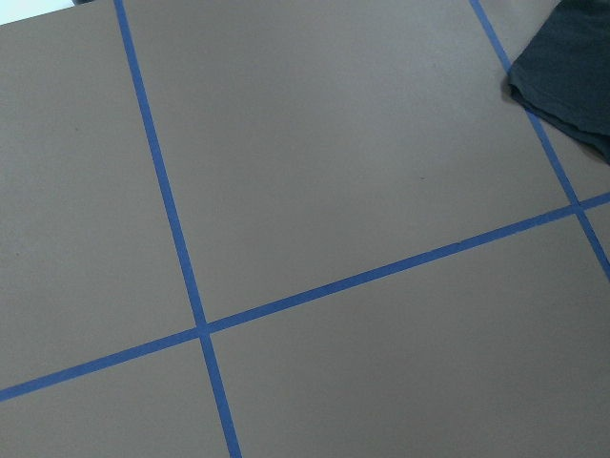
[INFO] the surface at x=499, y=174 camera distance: 47.0 cm.
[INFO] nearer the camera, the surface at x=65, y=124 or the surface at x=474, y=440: The surface at x=474, y=440.
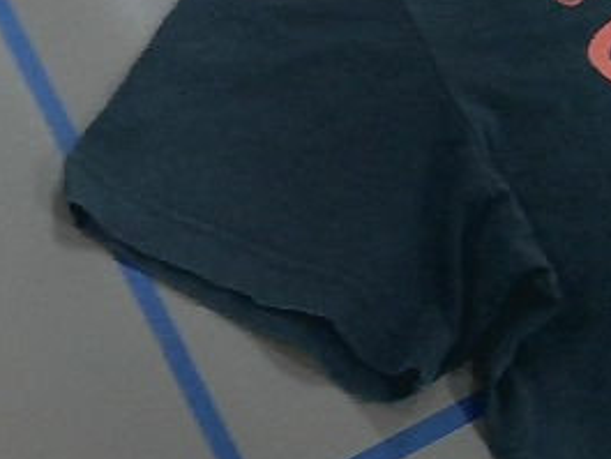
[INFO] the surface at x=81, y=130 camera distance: 46.0 cm.
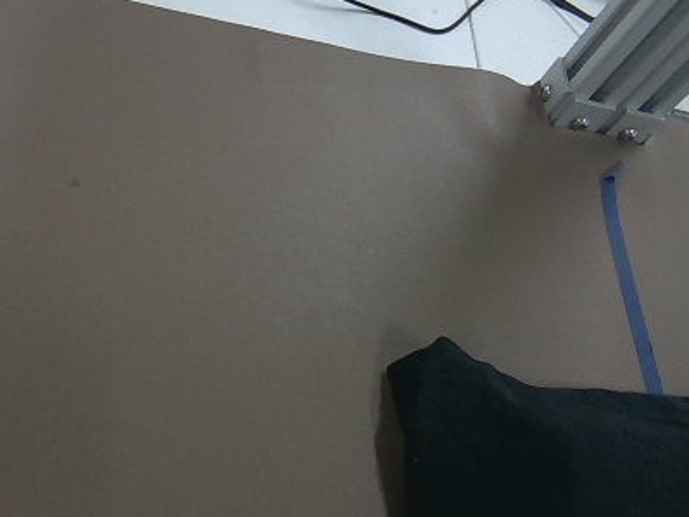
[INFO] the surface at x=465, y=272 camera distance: 38.9 cm.
